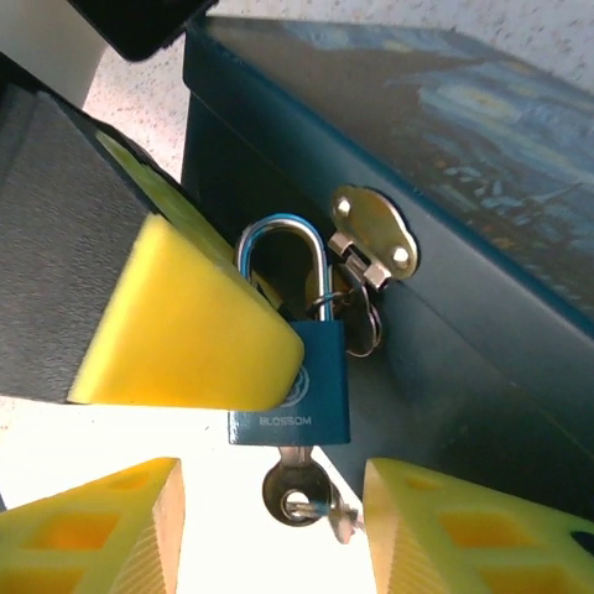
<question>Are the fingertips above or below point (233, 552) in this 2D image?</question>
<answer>above</answer>
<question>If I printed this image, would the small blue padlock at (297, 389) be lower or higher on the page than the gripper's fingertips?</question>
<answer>higher</answer>
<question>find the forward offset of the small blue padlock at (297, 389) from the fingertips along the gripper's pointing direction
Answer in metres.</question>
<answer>0.014 m</answer>
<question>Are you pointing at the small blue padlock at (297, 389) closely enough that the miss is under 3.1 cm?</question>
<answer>yes</answer>
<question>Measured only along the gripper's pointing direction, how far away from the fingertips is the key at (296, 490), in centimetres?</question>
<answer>0.6 cm</answer>
